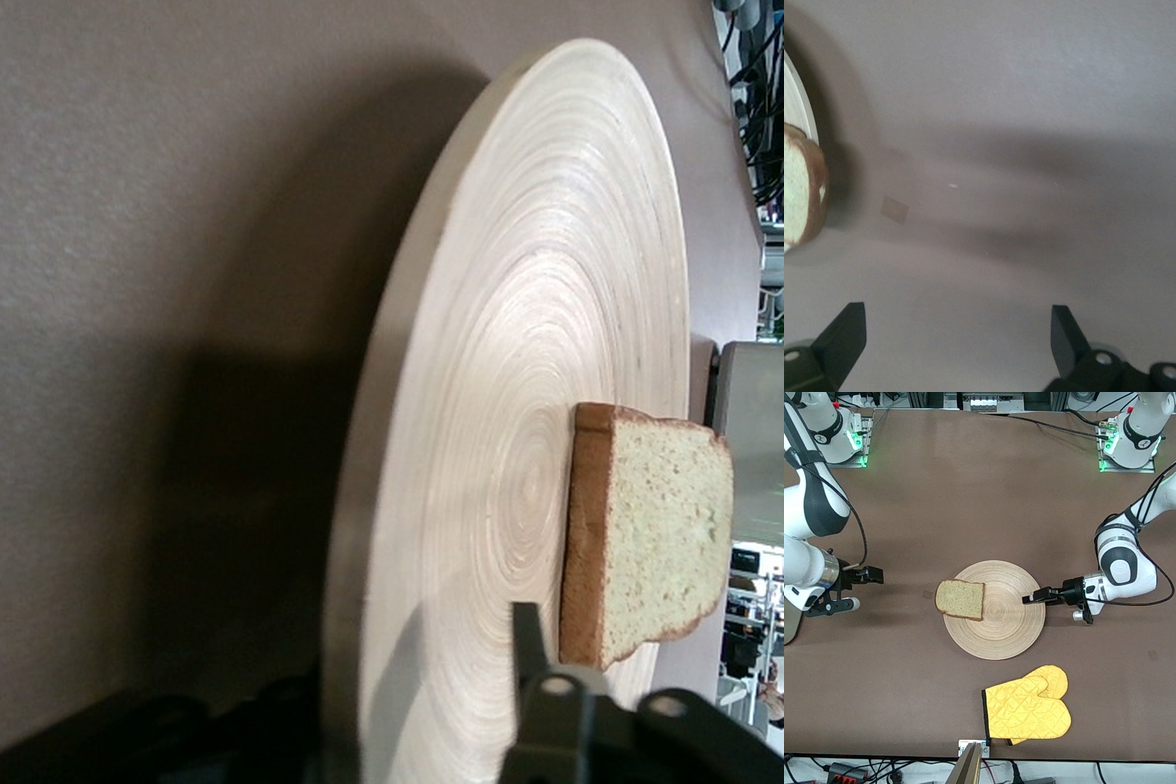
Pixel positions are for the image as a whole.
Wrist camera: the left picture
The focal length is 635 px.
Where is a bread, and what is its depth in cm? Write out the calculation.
Location: (667, 521)
Opposite edges: (640, 646), (657, 419)
Apparent size = sqrt((657 - 640)^2 + (646 - 419)^2) = 228 px
Actual size: about 10.4 cm
Depth = focal length * actual size / apparent size = 635 * 10.4 / 228 = 29.0 cm
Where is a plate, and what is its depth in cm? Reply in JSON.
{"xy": [530, 327], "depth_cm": 21.9}
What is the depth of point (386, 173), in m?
0.166
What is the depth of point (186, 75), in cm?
11.3
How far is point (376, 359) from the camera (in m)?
0.103
